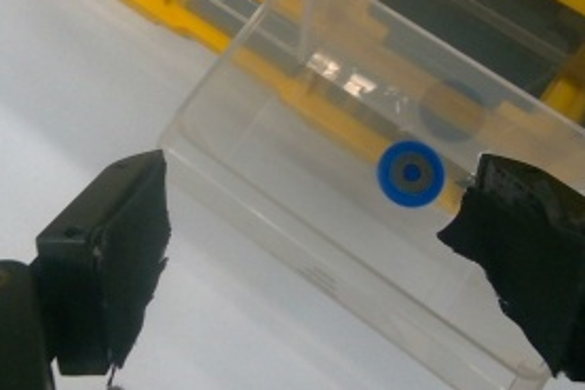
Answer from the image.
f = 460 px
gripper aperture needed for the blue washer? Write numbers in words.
Three centimetres

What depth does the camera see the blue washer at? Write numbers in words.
Twenty centimetres

